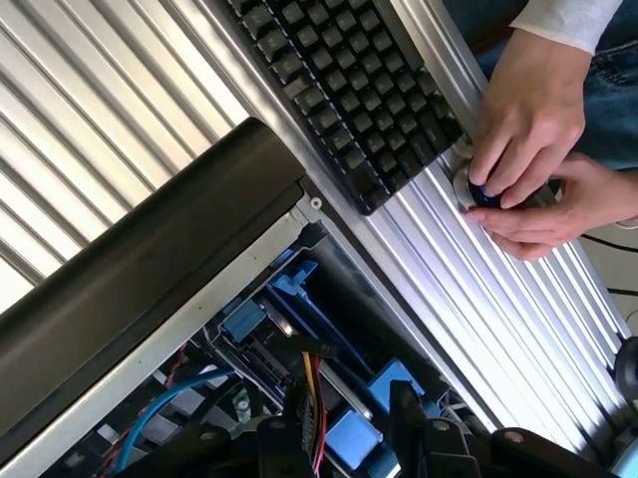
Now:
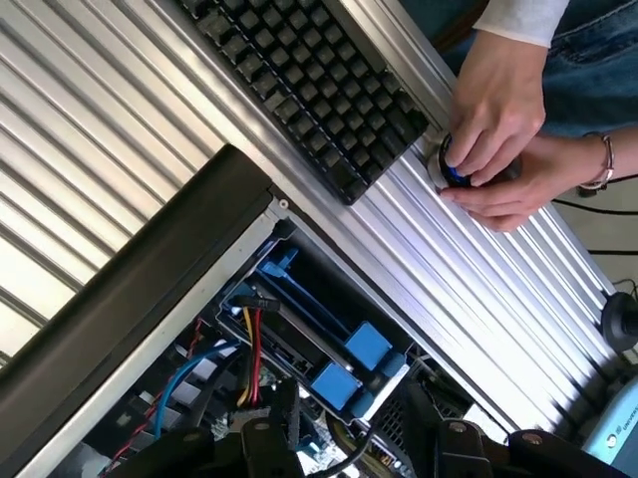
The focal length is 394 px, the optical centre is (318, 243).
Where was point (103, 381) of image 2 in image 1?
[45, 426]
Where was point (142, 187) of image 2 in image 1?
[130, 170]
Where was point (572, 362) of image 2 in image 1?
[581, 408]
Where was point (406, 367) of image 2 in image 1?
hidden
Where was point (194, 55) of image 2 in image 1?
[208, 23]
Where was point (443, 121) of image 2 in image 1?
[471, 132]
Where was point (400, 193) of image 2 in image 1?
[421, 208]
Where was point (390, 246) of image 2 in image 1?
[405, 266]
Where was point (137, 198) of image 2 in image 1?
[122, 181]
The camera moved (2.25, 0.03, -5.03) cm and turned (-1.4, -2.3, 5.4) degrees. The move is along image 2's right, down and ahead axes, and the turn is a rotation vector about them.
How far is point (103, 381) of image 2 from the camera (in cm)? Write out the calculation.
Match in image 1: (45, 426)
Lens distortion: small
Corrected for the turn = (45, 426) rotated by (1.4, 2.3, -5.4) degrees = (88, 433)
Shift in y = 433 - 381 = 52 px
Pixels from centre = 433 - 243 = 190 px
Depth = (focal length · move down - pixels from centre · move ahead) / shift = (394 · 0.03 - 190 · (-5.03)) / 52 = (11.82 - (-955.7)) / 52 = 967.52 / 52 = 18.6 cm
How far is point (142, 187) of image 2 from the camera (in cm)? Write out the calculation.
Match in image 1: (130, 170)
Lens distortion: small
Corrected for the turn = (130, 170) rotated by (1.4, 2.3, -5.4) degrees = (142, 179)
Shift in y = 179 - 187 = -8 px, too small to triangulate
Depth by eye ≈ 34.4 cm
